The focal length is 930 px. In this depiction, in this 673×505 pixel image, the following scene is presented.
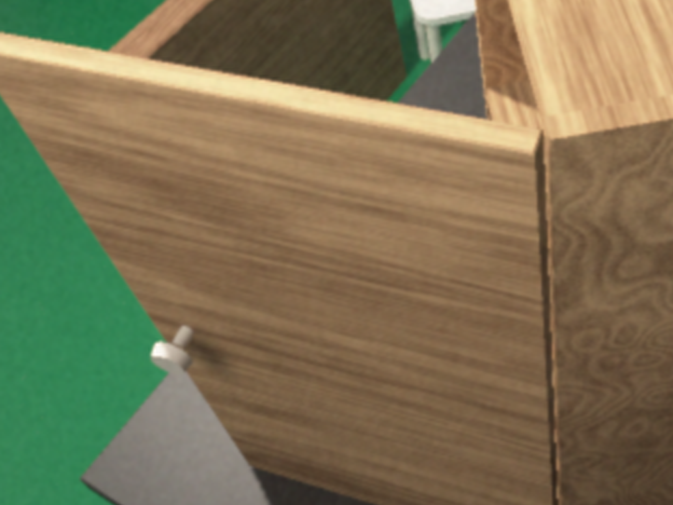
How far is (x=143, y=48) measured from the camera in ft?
5.505

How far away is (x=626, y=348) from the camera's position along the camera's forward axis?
510mm

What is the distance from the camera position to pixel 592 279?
1.486 ft

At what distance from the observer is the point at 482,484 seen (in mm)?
692

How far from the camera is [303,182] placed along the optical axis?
454mm

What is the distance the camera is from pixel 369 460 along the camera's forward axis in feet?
2.438
